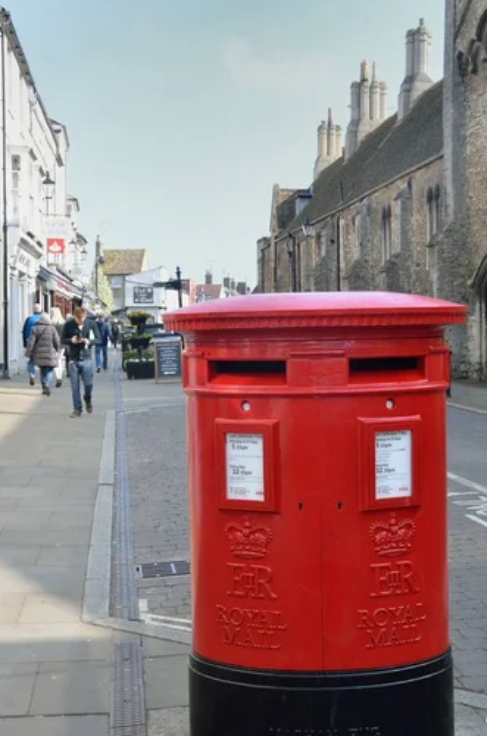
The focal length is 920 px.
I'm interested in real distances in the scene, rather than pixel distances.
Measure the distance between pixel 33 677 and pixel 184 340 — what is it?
190cm

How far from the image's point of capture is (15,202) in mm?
26517

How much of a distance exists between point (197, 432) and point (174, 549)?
3.81 meters

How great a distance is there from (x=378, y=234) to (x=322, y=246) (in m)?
12.6

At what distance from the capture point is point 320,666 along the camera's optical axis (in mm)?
2989

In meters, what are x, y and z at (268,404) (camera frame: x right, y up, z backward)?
(0.08, -0.12, -2.98)

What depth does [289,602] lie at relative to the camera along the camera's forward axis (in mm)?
2990

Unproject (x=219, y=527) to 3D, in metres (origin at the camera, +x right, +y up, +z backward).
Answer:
(-0.08, -0.54, -3.08)

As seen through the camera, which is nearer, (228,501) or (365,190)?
(228,501)

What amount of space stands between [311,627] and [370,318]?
1.03 metres

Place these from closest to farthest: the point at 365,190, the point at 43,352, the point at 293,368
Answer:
the point at 293,368 < the point at 43,352 < the point at 365,190

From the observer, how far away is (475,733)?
11.6ft

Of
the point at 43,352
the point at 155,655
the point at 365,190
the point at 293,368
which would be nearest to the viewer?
the point at 293,368

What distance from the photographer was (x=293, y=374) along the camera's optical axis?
2.96 metres

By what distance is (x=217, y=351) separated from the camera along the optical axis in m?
3.09

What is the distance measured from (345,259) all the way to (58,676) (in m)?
48.3

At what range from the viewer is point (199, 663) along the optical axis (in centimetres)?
321

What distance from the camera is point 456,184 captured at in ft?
97.8

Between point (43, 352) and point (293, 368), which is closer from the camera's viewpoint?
point (293, 368)

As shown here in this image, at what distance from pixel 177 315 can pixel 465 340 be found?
2606 centimetres

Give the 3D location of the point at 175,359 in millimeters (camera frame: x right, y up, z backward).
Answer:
(-1946, 232, -26389)

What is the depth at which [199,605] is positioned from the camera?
3.21 metres
